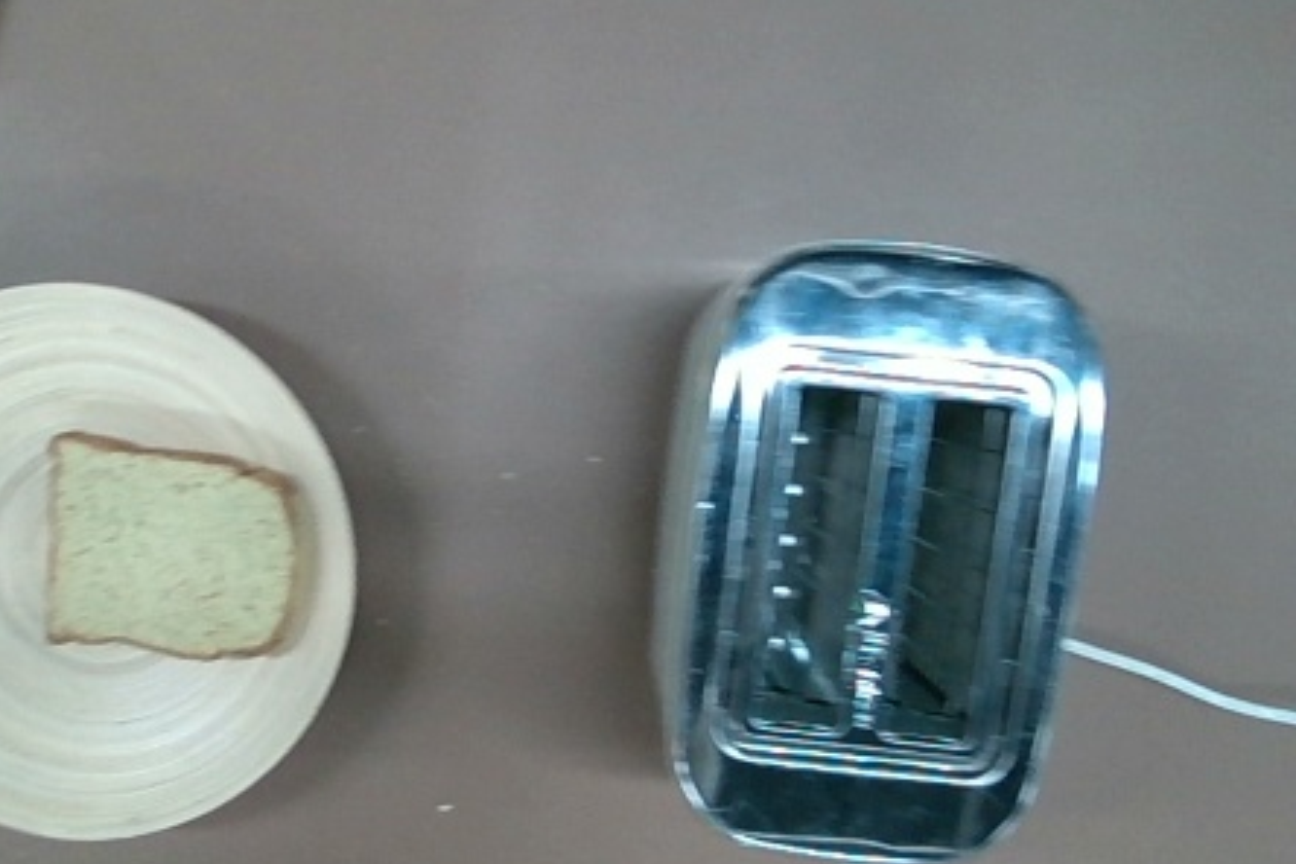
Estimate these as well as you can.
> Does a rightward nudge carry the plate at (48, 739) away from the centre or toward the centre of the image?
toward the centre
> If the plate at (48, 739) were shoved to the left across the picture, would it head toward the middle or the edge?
the edge
